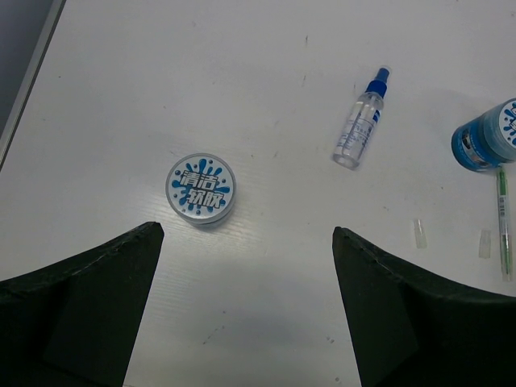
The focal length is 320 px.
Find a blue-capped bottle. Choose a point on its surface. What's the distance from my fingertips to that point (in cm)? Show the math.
Where the fingertips would meet: at (245, 231), depth ≈ 14.9 cm
Blue-capped bottle: at (364, 117), depth ≈ 35.6 cm
Ahead = object depth - fingertip depth = 35.6 - 14.9 = 20.7 cm
Right of the fingertips ≈ 12.6 cm
Down from the fingertips ≈ -10.6 cm
Distance = √(ahead² + right² + down²) = √(20.7² + 12.6² + (-10.6)²) = 26.5 cm
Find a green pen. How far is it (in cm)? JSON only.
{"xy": [504, 213], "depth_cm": 37.5}
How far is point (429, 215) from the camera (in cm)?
37.2
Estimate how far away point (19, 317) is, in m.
0.064
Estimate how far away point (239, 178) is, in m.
0.361
